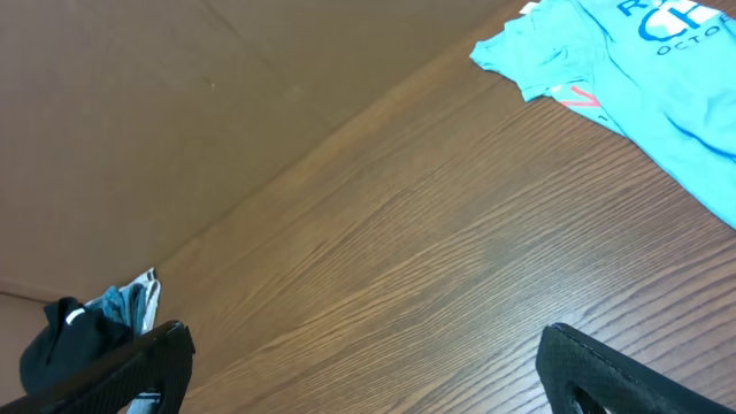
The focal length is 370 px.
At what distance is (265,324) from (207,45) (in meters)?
0.477

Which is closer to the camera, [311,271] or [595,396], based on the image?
[595,396]

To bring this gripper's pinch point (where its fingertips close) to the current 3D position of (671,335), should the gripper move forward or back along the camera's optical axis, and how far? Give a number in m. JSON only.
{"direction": "forward", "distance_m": 0.238}

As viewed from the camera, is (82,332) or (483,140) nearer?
(483,140)

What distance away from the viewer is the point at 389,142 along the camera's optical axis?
26.85 inches

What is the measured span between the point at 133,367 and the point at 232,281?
71.4cm

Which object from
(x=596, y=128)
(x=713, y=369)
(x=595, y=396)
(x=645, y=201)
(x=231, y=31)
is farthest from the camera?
(x=231, y=31)

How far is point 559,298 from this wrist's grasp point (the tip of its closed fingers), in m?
0.374

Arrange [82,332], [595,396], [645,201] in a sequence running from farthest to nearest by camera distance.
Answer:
[82,332], [645,201], [595,396]

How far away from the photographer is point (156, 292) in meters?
0.872

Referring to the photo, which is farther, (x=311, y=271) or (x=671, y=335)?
(x=311, y=271)

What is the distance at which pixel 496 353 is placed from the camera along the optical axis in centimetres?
40.7

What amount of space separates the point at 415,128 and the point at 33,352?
88.1cm

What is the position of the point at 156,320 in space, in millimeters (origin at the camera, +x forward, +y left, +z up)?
(831, 466, -258)

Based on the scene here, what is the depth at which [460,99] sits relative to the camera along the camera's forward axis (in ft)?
2.077

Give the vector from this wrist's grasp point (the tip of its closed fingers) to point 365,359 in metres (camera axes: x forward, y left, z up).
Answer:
(0.398, -0.001, -0.169)

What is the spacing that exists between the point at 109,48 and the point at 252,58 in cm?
21.6

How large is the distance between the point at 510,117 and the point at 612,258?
25.2 cm

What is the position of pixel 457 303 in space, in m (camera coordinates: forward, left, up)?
(0.460, -0.114, -0.120)

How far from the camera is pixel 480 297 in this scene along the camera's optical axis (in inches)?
17.64

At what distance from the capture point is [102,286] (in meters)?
0.963

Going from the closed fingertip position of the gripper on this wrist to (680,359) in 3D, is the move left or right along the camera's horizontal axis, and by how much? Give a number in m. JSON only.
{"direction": "right", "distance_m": 0.275}

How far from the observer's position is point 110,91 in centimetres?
62.6

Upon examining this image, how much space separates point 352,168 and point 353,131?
0.099 meters

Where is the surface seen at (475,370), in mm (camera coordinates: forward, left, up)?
(410, -122, -183)

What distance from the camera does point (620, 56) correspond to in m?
0.490

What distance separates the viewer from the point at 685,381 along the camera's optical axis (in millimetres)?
314
